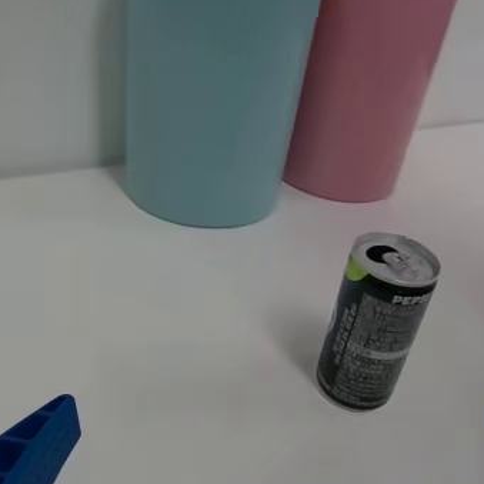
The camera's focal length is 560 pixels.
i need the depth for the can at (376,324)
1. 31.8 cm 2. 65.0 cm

1. 31.8 cm

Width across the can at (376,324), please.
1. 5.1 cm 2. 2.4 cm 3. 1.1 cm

1. 5.1 cm

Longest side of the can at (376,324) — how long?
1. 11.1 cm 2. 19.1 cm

1. 11.1 cm

